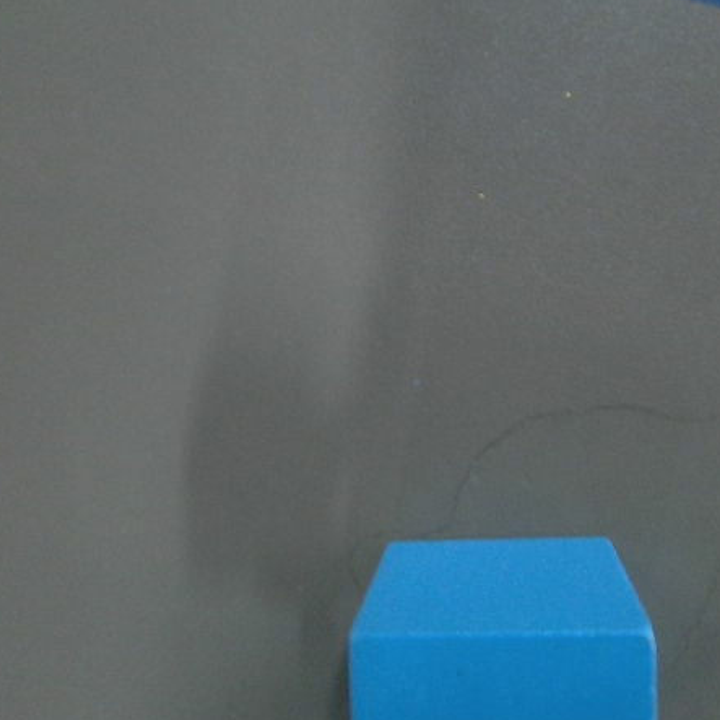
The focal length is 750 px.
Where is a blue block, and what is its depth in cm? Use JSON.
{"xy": [516, 631], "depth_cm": 12.4}
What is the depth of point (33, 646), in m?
0.178
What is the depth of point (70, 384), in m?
0.175
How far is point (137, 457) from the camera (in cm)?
17.5
